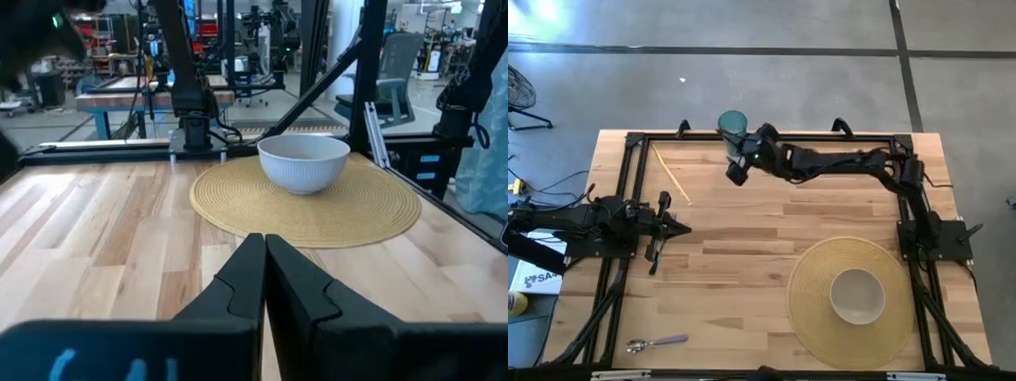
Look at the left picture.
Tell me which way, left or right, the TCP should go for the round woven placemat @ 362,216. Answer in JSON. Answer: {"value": "right"}
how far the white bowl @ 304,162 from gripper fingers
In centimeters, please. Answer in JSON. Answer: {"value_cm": 41.9}
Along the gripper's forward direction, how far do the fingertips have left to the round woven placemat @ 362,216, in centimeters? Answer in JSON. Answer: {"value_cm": 36.9}
